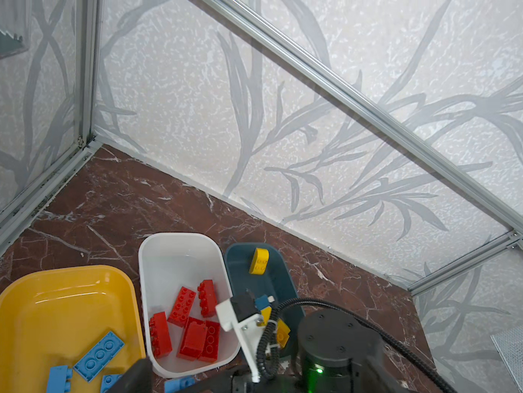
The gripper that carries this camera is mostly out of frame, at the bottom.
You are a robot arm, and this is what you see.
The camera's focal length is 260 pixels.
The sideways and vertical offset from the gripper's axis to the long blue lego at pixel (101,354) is 24 cm to the left and 25 cm down.
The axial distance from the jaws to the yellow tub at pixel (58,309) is 25 cm.
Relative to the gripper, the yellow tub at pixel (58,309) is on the left.
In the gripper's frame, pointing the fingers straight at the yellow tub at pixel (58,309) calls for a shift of 31 cm to the left and 20 cm down.
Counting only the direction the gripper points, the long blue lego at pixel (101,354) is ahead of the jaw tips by 21 cm.
